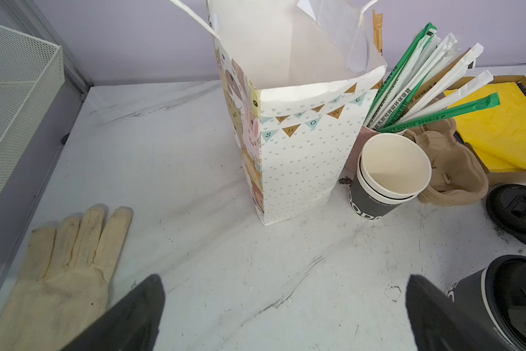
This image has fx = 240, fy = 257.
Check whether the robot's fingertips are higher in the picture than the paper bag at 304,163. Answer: no
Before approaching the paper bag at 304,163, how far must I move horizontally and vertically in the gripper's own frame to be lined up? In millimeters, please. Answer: 22 mm to the right, 48 mm down
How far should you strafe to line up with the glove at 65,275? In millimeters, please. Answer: 312 mm to the left
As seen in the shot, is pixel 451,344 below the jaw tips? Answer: yes
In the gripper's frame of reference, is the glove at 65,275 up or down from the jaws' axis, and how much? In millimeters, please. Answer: 213 mm down
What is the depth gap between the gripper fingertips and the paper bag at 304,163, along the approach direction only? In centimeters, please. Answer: 18.1 cm
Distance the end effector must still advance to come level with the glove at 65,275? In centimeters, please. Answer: 17.5 cm
